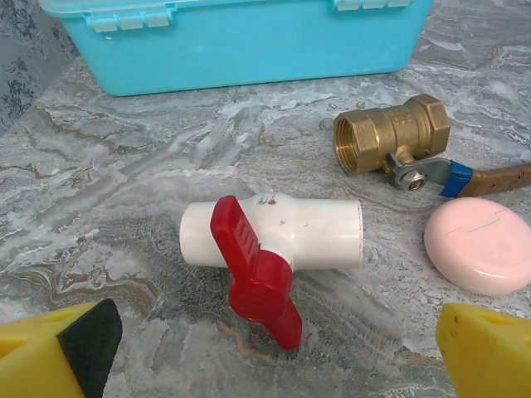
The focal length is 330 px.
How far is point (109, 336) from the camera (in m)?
0.090
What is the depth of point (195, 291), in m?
0.160
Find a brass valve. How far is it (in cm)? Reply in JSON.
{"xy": [394, 137], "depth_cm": 17.6}
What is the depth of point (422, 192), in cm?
18.8
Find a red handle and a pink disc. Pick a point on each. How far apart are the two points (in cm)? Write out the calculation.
Red handle: pixel (260, 286), depth ~ 11.3 cm
Pink disc: pixel (479, 245), depth ~ 14.7 cm
Difference across the image ~ 9.9 cm
Depth difference = 14.7 - 11.3 = 3.4 cm
Total distance = sqrt(difference across the image**2 + depth difference**2) = sqrt(9.9**2 + 3.4**2) = 10.5 cm
